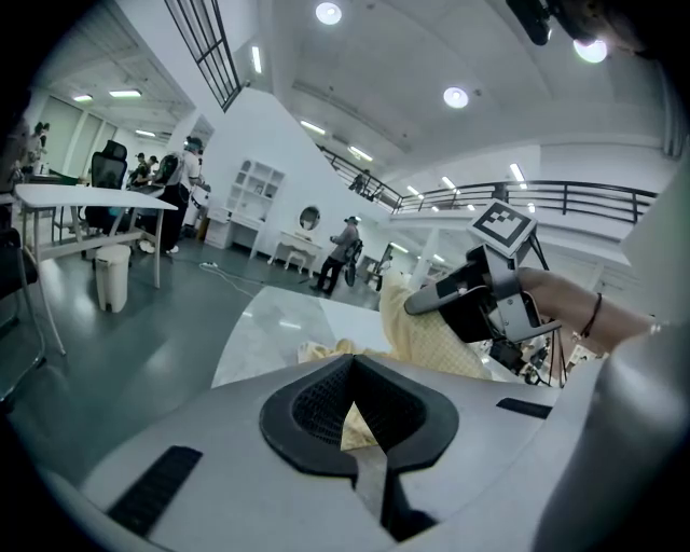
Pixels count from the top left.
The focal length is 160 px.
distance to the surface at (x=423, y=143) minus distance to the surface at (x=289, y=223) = 1.5 meters
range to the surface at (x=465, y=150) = 3.4 meters
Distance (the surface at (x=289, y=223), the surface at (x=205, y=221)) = 1.7 meters
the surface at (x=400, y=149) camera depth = 5.8 meters
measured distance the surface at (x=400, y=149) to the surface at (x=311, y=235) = 5.8 meters
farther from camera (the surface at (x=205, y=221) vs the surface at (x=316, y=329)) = the surface at (x=205, y=221)
